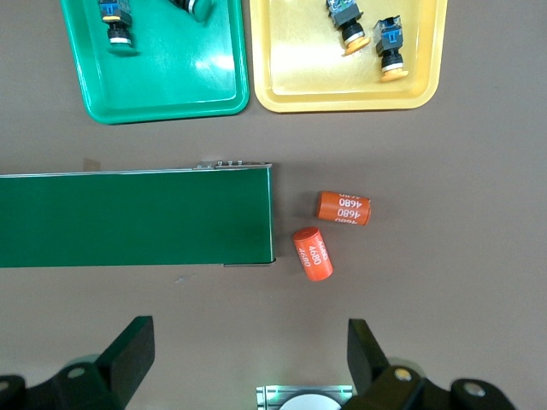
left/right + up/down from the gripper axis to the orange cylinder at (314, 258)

The in-plane displacement from the gripper axis to the orange cylinder at (314, 258) amounts to 3.0 inches right and 2.6 inches down.

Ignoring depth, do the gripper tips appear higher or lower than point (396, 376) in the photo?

The gripper tips are higher in the photo.

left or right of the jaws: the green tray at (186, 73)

That's left.

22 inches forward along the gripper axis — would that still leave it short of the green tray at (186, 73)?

nope

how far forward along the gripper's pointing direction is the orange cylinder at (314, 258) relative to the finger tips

It's 14.1 inches.

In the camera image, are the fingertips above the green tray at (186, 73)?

Nope.

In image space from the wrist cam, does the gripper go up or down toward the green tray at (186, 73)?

It has to go up to point at the green tray at (186, 73).

